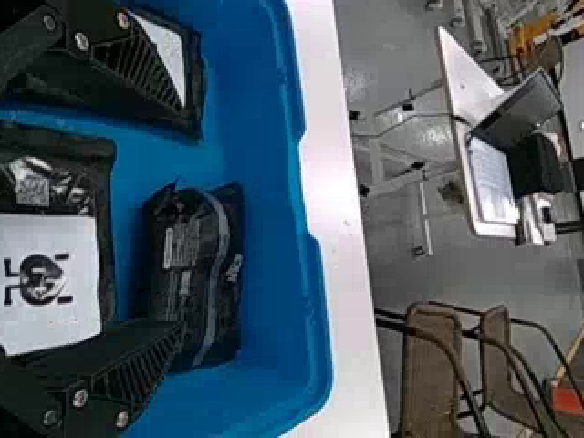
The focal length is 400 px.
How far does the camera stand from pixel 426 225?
86.43 inches

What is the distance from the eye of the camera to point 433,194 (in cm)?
253.5

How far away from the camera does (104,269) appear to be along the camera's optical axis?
0.747 ft

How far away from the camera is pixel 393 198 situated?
215.2 cm

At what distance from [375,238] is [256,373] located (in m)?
1.695

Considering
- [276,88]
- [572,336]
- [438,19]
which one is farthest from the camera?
[572,336]

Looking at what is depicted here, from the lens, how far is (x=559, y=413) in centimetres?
166.3

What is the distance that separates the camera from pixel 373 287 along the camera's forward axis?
1.859m

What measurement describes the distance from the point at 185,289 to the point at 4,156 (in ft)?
0.391

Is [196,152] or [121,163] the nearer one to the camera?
[121,163]

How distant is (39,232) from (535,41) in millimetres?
7075

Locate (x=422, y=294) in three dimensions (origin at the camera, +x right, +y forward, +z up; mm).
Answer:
(750, 2222, -435)

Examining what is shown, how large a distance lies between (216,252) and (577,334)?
7644 mm

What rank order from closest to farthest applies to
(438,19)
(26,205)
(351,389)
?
(26,205), (351,389), (438,19)

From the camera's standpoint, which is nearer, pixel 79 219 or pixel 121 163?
pixel 79 219

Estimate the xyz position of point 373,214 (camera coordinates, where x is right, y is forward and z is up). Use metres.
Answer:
(0.408, 1.956, 0.023)

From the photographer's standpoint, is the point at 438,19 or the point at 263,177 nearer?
the point at 263,177

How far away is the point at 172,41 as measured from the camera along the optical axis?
29.1cm

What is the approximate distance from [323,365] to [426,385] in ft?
3.672

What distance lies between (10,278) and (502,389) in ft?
6.757

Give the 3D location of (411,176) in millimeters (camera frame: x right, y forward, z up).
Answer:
(369, 1196, 132)

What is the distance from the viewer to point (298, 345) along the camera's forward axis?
0.288m

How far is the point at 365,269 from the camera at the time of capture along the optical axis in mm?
478
